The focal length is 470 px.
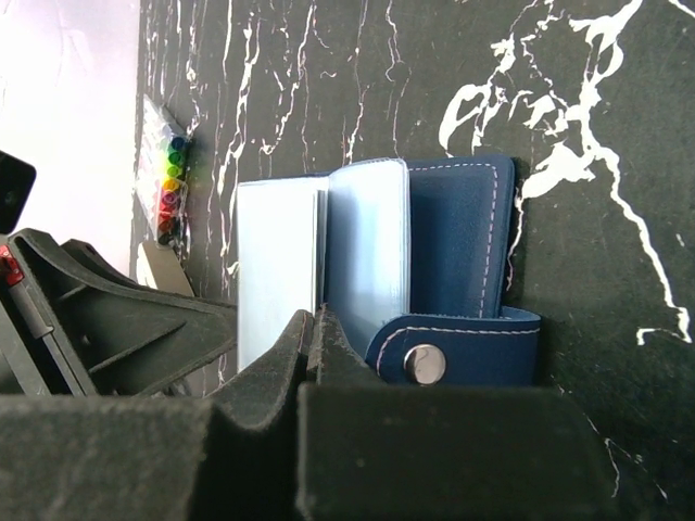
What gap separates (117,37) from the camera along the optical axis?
2.019 feet

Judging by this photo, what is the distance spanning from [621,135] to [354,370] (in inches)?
3.07

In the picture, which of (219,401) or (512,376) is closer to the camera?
(219,401)

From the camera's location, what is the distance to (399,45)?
0.168 meters

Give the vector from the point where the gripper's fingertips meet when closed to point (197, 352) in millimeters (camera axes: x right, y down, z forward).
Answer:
(-64, 26, 82)

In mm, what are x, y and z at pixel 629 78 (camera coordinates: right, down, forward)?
(62, -40, 103)

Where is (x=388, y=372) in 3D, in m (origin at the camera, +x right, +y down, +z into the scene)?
(0.009, 0.024, 0.102)

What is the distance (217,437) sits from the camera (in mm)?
39

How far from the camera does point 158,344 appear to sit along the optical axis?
228 millimetres

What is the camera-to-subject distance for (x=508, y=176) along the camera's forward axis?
0.125 metres

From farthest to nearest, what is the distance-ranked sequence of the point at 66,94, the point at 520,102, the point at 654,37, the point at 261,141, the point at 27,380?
the point at 66,94 > the point at 261,141 > the point at 27,380 > the point at 520,102 > the point at 654,37

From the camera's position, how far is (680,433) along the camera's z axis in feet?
0.308

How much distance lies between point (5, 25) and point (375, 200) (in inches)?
25.11

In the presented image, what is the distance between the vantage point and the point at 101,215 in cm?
64.2

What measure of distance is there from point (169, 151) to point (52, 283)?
0.622 feet

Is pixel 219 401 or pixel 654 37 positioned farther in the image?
pixel 654 37

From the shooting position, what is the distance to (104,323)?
0.739ft

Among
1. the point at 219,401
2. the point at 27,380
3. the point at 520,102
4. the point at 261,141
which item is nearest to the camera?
the point at 219,401

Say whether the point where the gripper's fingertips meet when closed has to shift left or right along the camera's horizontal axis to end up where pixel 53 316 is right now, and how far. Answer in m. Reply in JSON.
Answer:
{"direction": "left", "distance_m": 0.125}

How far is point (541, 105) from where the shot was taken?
0.121 m

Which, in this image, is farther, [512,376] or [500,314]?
[500,314]

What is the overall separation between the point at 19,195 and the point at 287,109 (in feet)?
0.510

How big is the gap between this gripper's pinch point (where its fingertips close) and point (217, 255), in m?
0.196

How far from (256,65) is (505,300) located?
0.215 meters

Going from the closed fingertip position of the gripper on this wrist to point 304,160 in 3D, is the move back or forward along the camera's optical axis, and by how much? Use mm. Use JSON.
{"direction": "forward", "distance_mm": 76}

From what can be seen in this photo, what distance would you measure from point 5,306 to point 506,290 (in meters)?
0.218

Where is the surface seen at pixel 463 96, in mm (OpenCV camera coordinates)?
(35, -50, 143)
